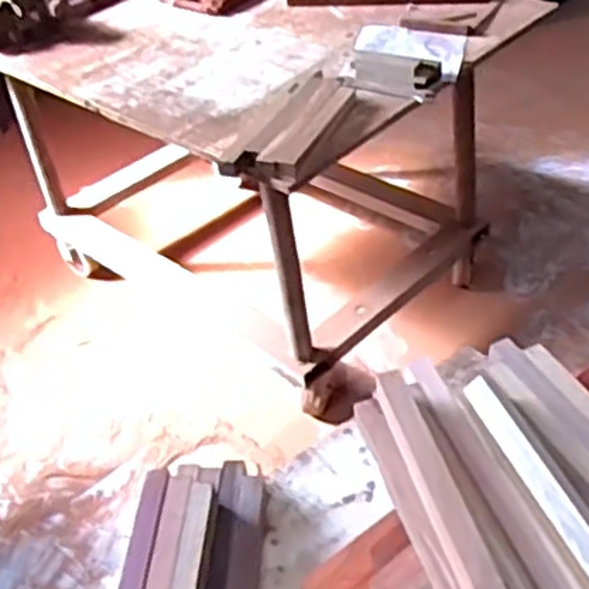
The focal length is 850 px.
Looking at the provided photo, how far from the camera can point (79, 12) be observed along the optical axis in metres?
1.730

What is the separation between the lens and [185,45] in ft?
5.428

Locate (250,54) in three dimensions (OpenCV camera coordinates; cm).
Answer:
(-8.0, -44.7, 157.8)

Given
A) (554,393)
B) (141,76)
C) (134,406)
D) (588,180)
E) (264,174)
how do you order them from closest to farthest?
1. (554,393)
2. (264,174)
3. (141,76)
4. (134,406)
5. (588,180)

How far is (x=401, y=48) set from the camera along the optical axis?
59.31 inches

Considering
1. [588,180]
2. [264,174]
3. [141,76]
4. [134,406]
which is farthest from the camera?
[588,180]

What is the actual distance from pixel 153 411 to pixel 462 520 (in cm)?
132.0

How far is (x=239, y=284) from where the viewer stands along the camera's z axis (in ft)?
6.623

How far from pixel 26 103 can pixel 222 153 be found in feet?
2.941

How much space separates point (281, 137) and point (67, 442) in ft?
2.998

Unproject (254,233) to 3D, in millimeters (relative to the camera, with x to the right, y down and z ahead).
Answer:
(-98, -155, 2149)

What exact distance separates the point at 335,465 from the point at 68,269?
1.561 meters

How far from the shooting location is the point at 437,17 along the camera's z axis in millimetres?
1574

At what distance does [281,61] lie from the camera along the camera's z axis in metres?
1.535

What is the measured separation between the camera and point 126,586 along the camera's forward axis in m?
0.676

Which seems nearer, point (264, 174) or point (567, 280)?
point (264, 174)

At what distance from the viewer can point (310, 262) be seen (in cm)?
212.4

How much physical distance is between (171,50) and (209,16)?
0.530 ft

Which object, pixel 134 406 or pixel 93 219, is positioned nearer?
pixel 134 406

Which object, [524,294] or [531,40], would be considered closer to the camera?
[524,294]

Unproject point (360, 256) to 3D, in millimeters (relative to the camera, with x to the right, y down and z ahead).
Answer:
(175, -101, 2212)

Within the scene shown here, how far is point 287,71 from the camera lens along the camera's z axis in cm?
150.4

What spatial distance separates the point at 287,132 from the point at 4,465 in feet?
3.278
